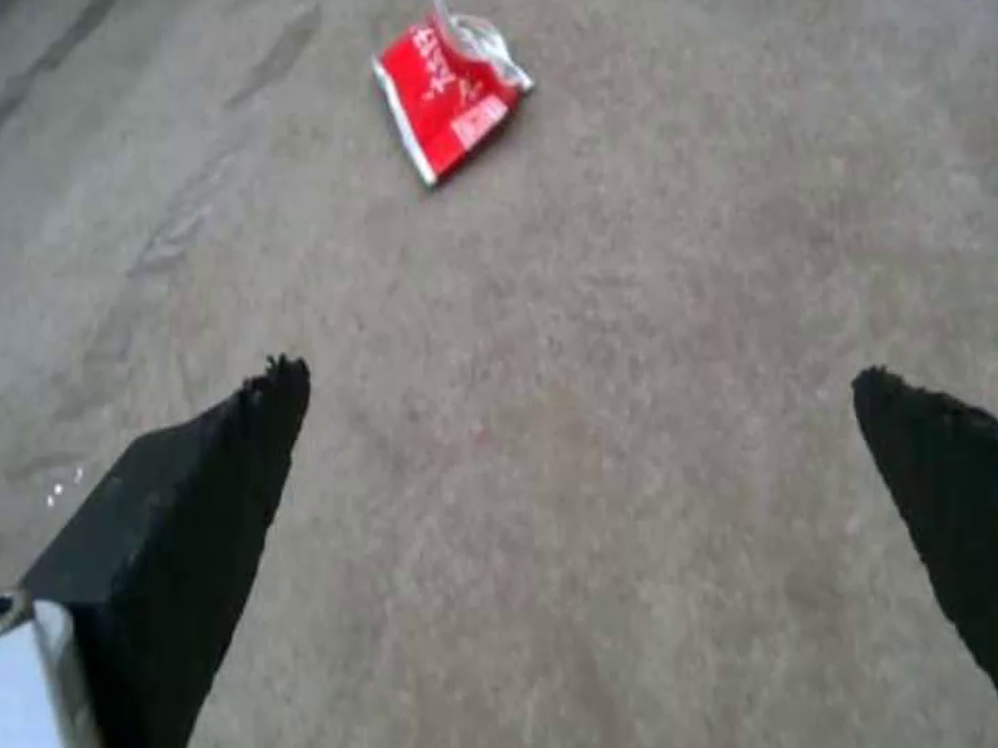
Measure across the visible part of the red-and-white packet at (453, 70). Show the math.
Actual size: about 11.6 cm
Edges: (397, 127), (495, 29)
Apparent size = sqrt((495 - 397)^2 + (127 - 29)^2) = 139 px
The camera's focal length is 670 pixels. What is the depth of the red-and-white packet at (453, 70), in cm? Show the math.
Depth = focal length * actual size / apparent size = 670 * 11.6 / 139 = 55.9 cm
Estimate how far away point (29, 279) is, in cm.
52.6
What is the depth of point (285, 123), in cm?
57.5
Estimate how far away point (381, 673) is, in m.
0.298
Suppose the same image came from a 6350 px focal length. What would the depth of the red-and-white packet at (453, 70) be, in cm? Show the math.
Depth = focal length * actual size / apparent size = 6350 * 11.6 / 139 = 529.9 cm
